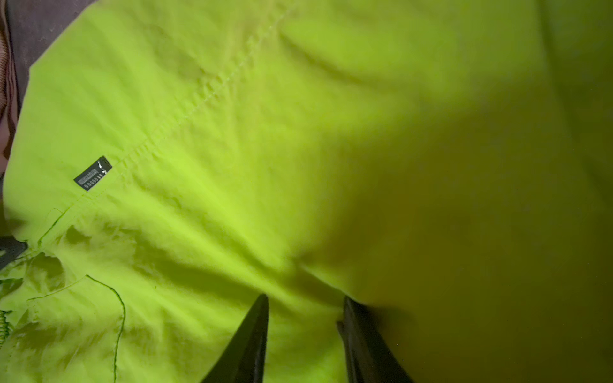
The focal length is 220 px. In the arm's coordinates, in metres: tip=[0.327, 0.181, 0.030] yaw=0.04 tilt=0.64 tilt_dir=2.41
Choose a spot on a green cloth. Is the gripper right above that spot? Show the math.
Green cloth: at (367, 149)
Going straight down, the gripper lands at: (308, 299)
Error right in the image ≈ 0.026 m
Error up in the image ≈ 0.065 m
Image right, in the arm's axes = (cos(yaw), sin(yaw)) = (cos(0.04), sin(0.04)) = (0.999, 0.040)
Image up, in the arm's axes = (-sin(yaw), cos(yaw)) = (-0.040, 0.999)
Move = error right × image right + error up × image up = 0.026 × (0.999, 0.040) + 0.065 × (-0.040, 0.999) = (0.023, 0.066) m
New position = tip + move = (0.327, 0.181) + (0.023, 0.066) = (0.350, 0.247) m
Distance to move = √(0.023² + 0.066²) = 0.070 m
Lined up (within 0.02 m)? 0.070 ≥ 0.02, so no
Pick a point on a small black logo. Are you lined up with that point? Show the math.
Small black logo: at (88, 178)
Going straight down, the gripper lands at: (308, 299)
Error right in the image ≈ -0.152 m
Error up in the image ≈ 0.053 m
Image right, in the arm's axes = (cos(yaw), sin(yaw)) = (cos(0.04), sin(0.04)) = (0.999, 0.040)
Image up, in the arm's axes = (-sin(yaw), cos(yaw)) = (-0.040, 0.999)
Move = error right × image right + error up × image up = -0.152 × (0.999, 0.040) + 0.053 × (-0.040, 0.999) = (-0.154, 0.047) m
New position = tip + move = (0.327, 0.181) + (-0.154, 0.047) = (0.173, 0.228) m
Distance to move = √((-0.154)² + 0.047²) = 0.161 m
Lined up (within 0.02 m)? 0.161 ≥ 0.02, so no
